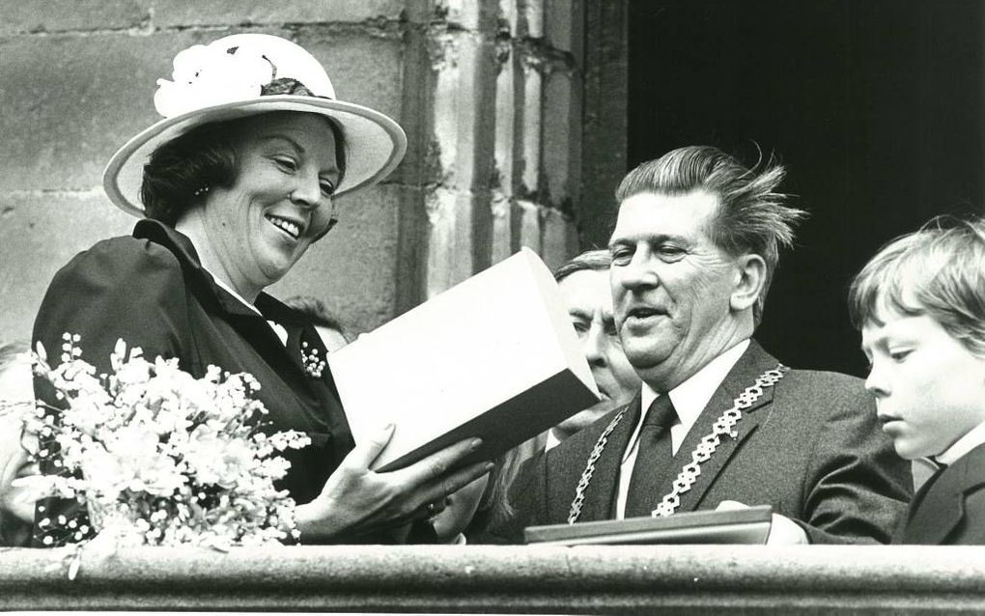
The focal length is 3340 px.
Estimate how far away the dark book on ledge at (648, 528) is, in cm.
506.5
